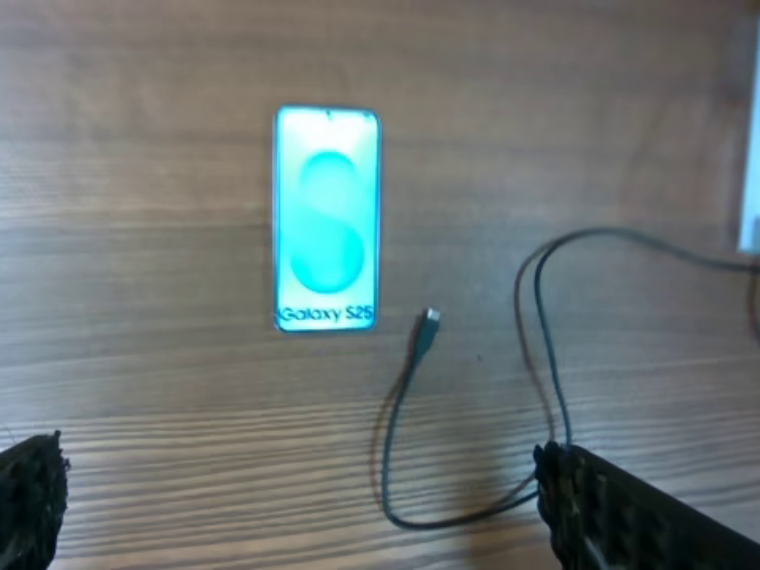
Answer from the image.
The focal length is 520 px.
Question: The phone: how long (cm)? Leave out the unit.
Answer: 14.5

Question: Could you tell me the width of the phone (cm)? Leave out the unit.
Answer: 7.1

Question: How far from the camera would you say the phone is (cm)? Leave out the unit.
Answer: 33.3

